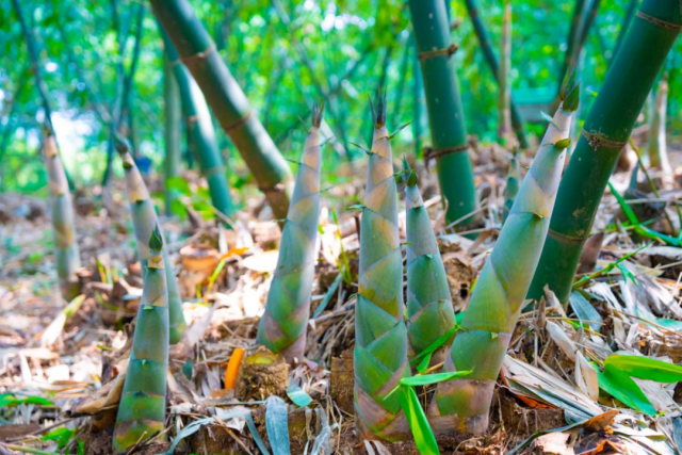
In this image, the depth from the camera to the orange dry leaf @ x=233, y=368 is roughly 117.2 centimetres.
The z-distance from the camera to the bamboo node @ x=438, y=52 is 137.5 centimetres.
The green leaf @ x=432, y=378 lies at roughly 87.2 centimetres from the camera.
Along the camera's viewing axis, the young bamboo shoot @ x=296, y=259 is 110.7 centimetres out.
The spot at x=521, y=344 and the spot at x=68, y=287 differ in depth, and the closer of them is the spot at x=521, y=344.
